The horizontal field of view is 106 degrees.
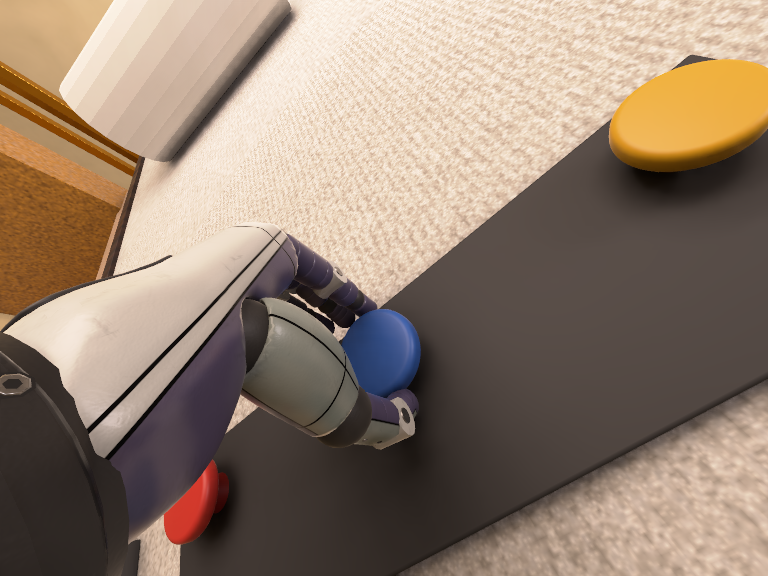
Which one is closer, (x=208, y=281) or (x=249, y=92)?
(x=208, y=281)

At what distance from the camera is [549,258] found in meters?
0.15

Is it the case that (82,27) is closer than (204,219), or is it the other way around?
(204,219)

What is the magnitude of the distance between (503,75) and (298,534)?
365 millimetres

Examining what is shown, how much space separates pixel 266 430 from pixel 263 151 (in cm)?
43.3

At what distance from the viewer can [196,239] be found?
494 mm

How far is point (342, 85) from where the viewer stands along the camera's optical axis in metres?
0.41

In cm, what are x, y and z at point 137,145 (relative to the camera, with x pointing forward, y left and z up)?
(72.4, 61.3, 35.4)

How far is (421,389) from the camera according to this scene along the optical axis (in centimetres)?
16.7

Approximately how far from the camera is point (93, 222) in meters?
1.45

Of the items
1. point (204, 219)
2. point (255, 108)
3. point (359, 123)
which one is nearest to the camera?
point (359, 123)

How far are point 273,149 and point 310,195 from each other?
0.18 metres

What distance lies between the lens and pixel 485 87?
25.0 centimetres

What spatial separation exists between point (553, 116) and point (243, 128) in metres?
0.59

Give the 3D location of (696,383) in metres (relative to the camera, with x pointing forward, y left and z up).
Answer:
(0.109, -0.117, -0.036)

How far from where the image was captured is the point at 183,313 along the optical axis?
60 millimetres

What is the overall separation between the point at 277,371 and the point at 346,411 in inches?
1.13

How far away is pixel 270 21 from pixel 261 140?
0.43m

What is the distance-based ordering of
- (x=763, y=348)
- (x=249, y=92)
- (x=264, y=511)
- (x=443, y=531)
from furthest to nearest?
(x=249, y=92), (x=264, y=511), (x=443, y=531), (x=763, y=348)

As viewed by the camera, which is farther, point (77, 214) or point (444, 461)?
point (77, 214)

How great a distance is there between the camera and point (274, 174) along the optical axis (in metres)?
0.42

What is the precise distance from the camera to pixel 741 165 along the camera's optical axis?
126 millimetres

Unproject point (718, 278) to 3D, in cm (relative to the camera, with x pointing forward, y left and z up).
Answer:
(11.7, -13.4, 0.4)
